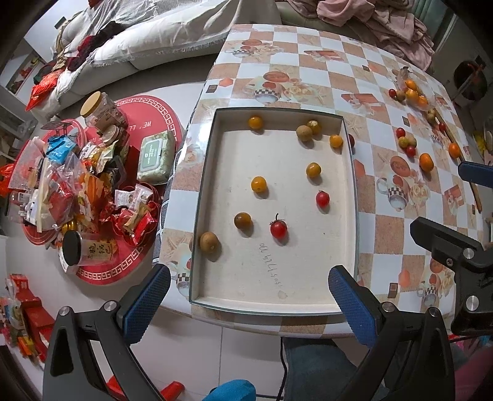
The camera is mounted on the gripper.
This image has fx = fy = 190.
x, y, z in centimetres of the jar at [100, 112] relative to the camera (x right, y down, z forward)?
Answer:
(-51.4, -34.2, 44.2)
